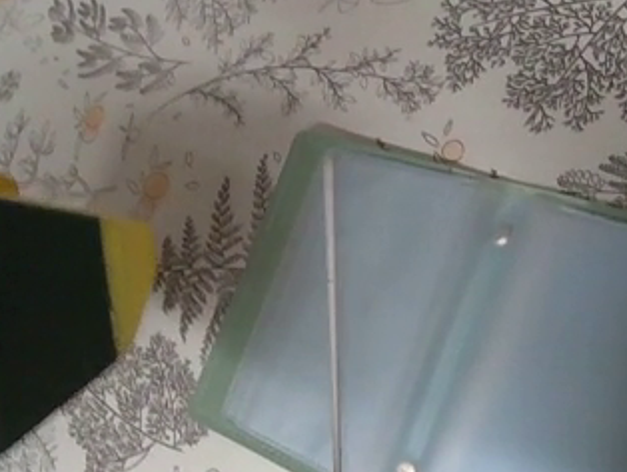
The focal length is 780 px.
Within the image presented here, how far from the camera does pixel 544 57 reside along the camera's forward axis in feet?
0.78

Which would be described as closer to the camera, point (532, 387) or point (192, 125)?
point (532, 387)

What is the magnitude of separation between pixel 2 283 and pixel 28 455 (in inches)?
6.61

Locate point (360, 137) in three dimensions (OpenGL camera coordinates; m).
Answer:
(0.016, 0.033, -0.265)

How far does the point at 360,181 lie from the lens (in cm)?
25.6

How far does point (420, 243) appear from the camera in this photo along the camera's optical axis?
23.2cm

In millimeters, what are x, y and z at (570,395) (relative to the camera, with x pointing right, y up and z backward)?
(68, -42, -202)

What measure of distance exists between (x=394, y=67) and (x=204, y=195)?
0.280ft

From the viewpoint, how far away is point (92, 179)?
0.34 m

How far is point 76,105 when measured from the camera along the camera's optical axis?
0.36 m

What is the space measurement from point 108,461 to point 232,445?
0.186 ft

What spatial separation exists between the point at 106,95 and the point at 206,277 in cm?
11.2

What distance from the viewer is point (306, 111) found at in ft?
0.92

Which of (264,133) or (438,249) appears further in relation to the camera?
(264,133)

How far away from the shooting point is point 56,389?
0.18 m

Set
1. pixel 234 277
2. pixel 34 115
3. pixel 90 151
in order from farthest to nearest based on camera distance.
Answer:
1. pixel 34 115
2. pixel 90 151
3. pixel 234 277

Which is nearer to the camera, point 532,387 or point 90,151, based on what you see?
point 532,387

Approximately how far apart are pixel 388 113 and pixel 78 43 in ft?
0.59

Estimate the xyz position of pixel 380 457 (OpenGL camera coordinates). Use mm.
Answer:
(20, -65, -225)

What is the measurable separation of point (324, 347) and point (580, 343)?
0.08m

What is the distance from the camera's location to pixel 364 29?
0.28 metres

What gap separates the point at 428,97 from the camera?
255mm

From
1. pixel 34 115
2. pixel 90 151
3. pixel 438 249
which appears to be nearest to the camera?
pixel 438 249
